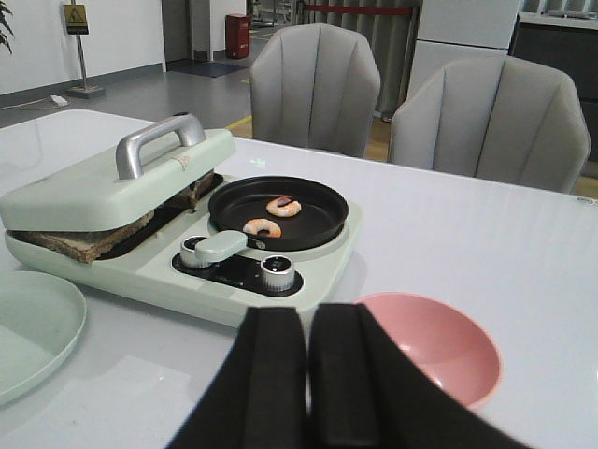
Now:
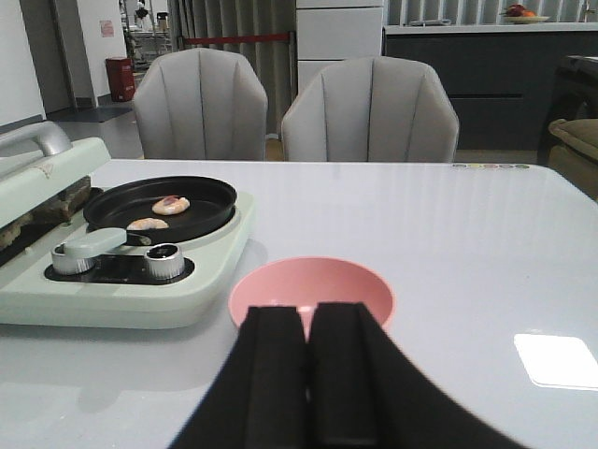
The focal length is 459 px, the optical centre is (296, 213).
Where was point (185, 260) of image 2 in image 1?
[295, 274]
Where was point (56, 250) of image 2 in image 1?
[185, 243]
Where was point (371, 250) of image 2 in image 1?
[475, 286]
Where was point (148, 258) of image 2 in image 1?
[263, 269]
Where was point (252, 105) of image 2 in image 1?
[364, 88]
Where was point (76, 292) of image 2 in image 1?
[198, 288]
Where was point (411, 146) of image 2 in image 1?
[530, 159]
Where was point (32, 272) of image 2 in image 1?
[161, 258]
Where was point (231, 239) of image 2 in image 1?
[338, 258]
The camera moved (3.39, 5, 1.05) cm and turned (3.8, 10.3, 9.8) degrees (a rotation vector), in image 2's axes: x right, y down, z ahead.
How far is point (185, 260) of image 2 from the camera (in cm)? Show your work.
Match in image 1: (295, 274)
Lens distortion: small
With the camera's turn undone = (295, 274) rotated by (-3.8, -10.3, -9.8) degrees = (225, 313)
Disparity in y = 313 - 260 = 53 px
Pixels from centre = 313 - 213 = 100 px
Depth = (focal length × move down - pixels from centre × move ahead) / disparity = (459 × 5 - 100 × 1.05) / 53 = (2295 - 105) / 53 = 2190 / 53 = 41.3 cm
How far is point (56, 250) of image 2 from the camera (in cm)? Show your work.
Match in image 1: (185, 243)
Lens distortion: small
With the camera's turn undone = (185, 243) rotated by (-3.8, -10.3, -9.8) degrees = (102, 304)
Disparity in y = 304 - 250 = 54 px
Pixels from centre = 304 - 213 = 91 px
Depth = (focal length × move down - pixels from centre × move ahead) / disparity = (459 × 5 - 91 × 1.05) / 54 = (2295 - 95.55) / 54 = 2199.45 / 54 = 40.7 cm
